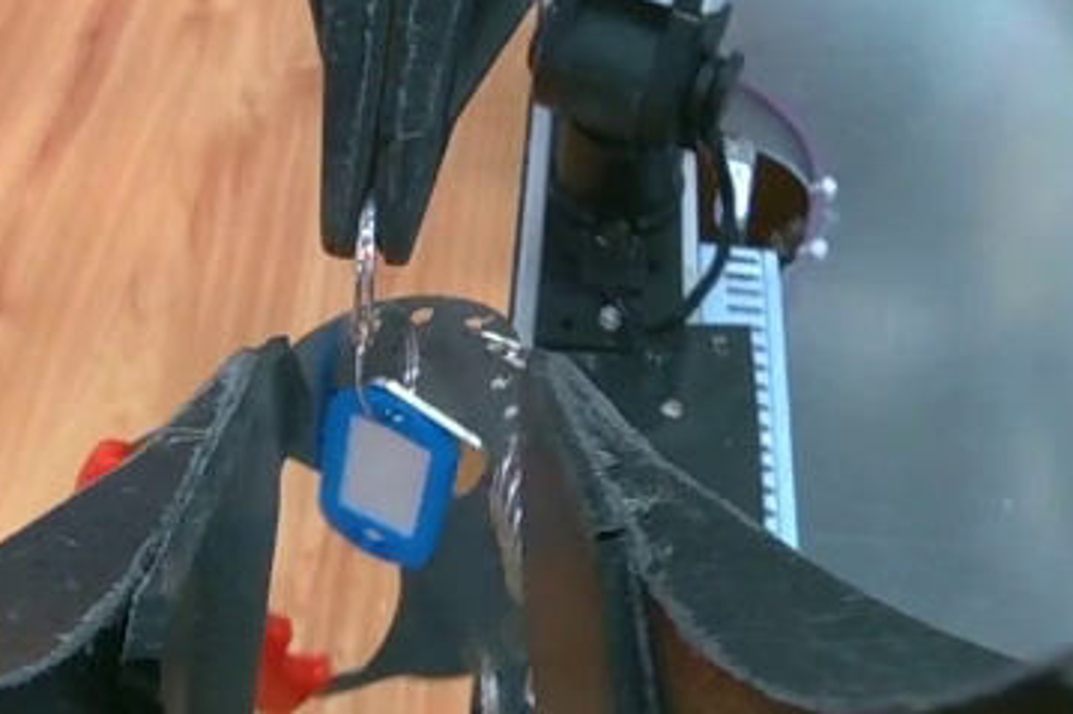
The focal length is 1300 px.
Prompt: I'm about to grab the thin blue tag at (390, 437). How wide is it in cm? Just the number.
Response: 2.1

